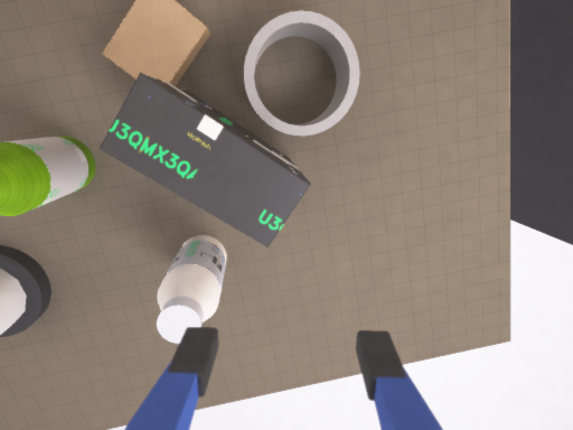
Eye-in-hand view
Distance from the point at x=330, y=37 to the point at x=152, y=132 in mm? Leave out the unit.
169

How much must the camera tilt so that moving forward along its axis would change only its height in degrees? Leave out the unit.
16

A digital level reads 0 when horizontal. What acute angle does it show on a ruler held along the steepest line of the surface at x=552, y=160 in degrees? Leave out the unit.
90

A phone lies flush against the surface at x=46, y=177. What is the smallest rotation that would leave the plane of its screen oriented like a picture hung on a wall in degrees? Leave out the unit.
0

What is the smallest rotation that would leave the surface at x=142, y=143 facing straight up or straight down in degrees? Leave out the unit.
0

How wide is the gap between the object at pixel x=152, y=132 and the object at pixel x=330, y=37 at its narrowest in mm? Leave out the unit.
15

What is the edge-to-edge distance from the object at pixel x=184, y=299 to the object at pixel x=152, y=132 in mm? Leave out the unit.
61

